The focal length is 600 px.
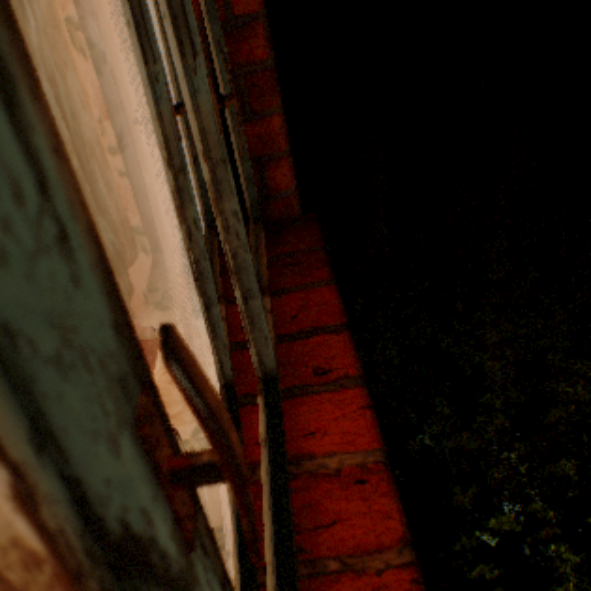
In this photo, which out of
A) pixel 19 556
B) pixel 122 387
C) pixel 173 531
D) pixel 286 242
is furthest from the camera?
pixel 286 242

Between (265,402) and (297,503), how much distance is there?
260mm

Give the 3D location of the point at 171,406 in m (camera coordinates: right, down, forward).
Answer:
(-0.29, 0.26, 1.34)

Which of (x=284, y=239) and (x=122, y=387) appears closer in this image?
(x=122, y=387)

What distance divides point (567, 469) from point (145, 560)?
7400 mm

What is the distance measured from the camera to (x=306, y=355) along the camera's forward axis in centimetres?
142

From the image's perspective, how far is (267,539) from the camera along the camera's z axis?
0.90 m

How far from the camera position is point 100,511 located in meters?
0.26

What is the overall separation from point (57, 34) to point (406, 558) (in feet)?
4.77

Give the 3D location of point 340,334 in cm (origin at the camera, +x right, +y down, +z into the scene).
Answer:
(10, 10, 147)

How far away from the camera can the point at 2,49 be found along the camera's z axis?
213mm

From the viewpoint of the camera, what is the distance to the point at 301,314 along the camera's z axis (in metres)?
1.58

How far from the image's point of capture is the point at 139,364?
30cm

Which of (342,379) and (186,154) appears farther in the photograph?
(342,379)

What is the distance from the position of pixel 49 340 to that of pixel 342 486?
3.01 ft

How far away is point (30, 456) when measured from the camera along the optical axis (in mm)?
221

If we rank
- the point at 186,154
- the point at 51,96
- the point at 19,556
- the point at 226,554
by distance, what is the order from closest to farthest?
the point at 19,556 → the point at 226,554 → the point at 186,154 → the point at 51,96

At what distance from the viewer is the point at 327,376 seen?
1.34 meters

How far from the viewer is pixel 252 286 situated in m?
1.19

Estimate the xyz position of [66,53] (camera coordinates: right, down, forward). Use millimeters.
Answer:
(-603, -623, 1571)

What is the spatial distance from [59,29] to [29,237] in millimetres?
1597

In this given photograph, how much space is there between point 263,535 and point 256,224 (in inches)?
52.0
